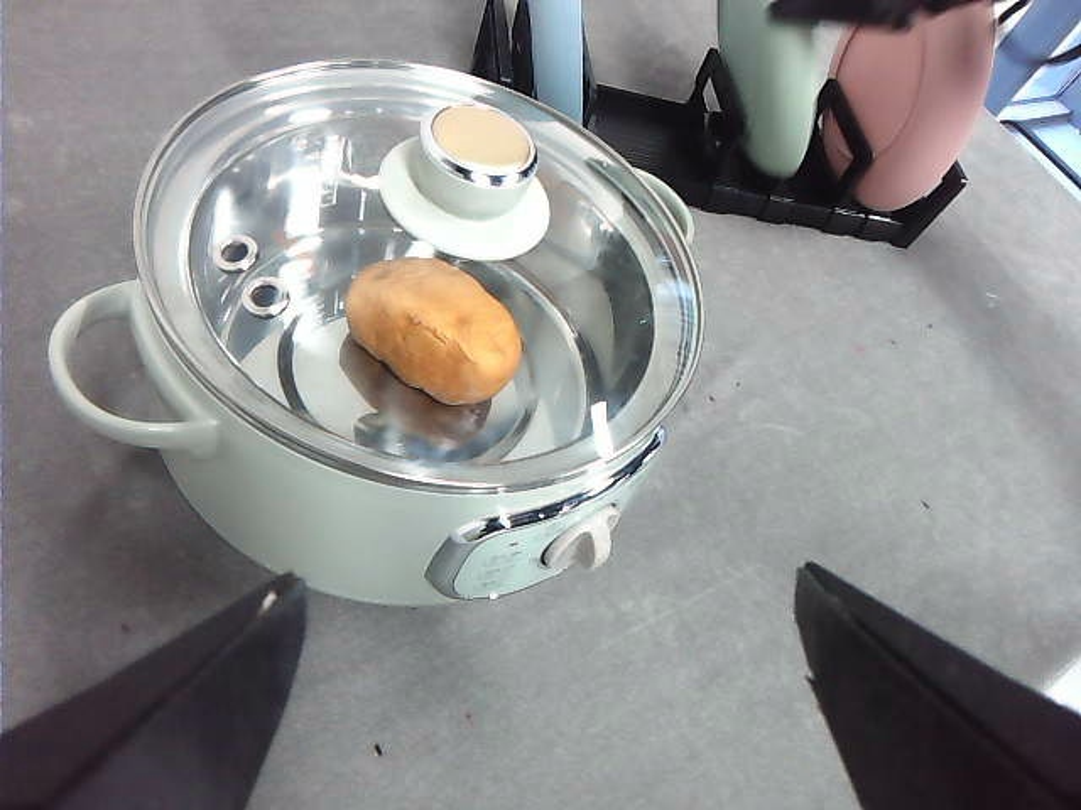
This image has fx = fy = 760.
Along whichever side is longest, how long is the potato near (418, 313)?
91mm
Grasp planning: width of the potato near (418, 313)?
61mm
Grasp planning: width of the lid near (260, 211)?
242mm
